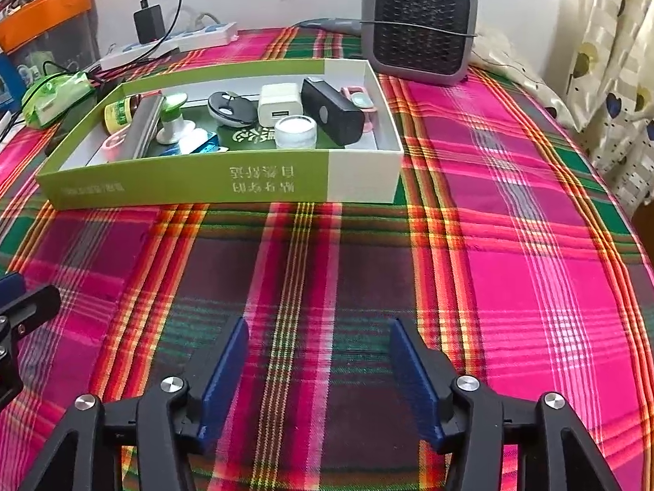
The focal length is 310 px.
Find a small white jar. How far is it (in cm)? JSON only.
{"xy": [296, 130], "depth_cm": 18.2}
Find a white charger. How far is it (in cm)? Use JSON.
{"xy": [280, 107], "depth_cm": 20.7}
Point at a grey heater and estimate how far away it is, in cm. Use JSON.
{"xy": [420, 29], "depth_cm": 23.5}
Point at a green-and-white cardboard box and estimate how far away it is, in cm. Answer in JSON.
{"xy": [218, 186], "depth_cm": 15.8}
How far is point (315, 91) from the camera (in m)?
0.203
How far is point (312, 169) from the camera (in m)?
0.150
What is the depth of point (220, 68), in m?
0.232
